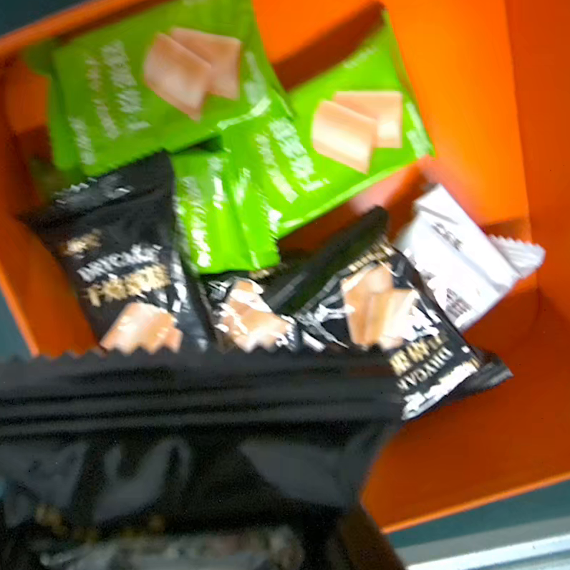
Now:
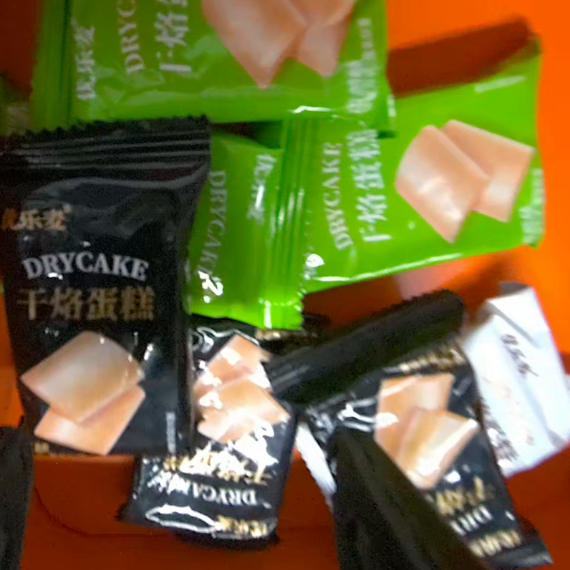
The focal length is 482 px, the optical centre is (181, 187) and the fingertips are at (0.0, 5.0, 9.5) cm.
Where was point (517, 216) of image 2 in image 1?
[407, 140]
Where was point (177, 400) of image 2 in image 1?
[204, 331]
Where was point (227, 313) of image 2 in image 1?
[226, 267]
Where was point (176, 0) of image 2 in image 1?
[127, 82]
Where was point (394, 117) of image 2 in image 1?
[288, 108]
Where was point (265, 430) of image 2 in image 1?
[281, 339]
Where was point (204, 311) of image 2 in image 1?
[208, 270]
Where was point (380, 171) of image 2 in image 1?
[300, 141]
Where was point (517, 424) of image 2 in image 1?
[465, 284]
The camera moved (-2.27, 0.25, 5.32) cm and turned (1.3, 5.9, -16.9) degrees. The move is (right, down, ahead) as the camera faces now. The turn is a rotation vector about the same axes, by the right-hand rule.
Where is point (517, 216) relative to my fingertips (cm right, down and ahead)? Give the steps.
In image 1: (407, 140)
Lens distortion: small
Without the rotation = (407, 140) rotated by (-1.3, -5.9, 16.9) degrees = (352, 210)
Disparity in x = 352 - 517 = -165 px
Pixels from centre = 352 - 181 = 171 px
Depth = (focal length · move right - pixels from centre · move ahead) / disparity = (482 · (-2.27) - 171 · 5.32) / (-165) = (-1094.14 - 909.72) / (-165) = -2003.86 / (-165) = 12.1 cm
Right of the camera = (x - centre x) · depth / focal length = (517 - 181) · 12.1 / 482 = 8.4 cm
Down from the camera = (y - centre y) · depth / focal length = (216 - 187) · 12.1 / 482 = 0.7 cm
Offset = (right, down, depth) - fingertips = (8.4, 0.7, 12.1) - (0.0, 5.0, 9.5) = (8.4, -4.3, 2.6) cm
Between the fingers? no
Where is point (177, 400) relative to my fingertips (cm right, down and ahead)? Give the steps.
In image 1: (204, 331)
Lens distortion: small
Without the rotation = (204, 331) rotated by (-1.3, -5.9, 16.9) degrees = (110, 337)
Disparity in x = 110 - 177 = -67 px
Pixels from centre = 110 - 181 = -71 px
Depth = (focal length · move right - pixels from centre · move ahead) / disparity = (482 · (-2.27) - (-71) · 5.32) / (-67) = (-1094.14 - (-377.72)) / (-67) = -716.42 / (-67) = 10.7 cm
Right of the camera ≈ -0.1 cm
Down from the camera ≈ 4.4 cm
Offset = (right, down, depth) - fingertips = (-0.1, 4.4, 10.7) - (0.0, 5.0, 9.5) = (-0.1, -0.6, 1.2) cm
Between the fingers? maybe
